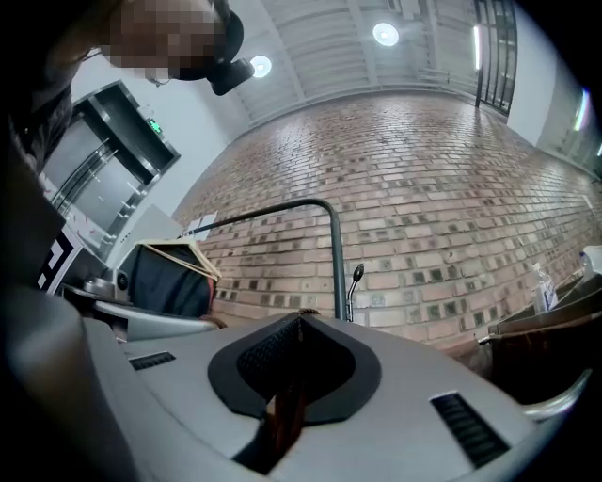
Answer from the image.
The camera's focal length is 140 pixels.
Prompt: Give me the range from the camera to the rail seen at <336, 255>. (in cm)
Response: 32.2 centimeters

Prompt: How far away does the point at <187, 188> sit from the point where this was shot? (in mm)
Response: 2108 millimeters

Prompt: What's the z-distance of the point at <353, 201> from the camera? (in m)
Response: 0.674 meters

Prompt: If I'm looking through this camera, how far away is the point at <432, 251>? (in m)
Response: 0.425 meters

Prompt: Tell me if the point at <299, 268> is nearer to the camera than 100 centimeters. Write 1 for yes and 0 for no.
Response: 1

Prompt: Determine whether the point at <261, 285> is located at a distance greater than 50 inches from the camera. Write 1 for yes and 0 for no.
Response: 0

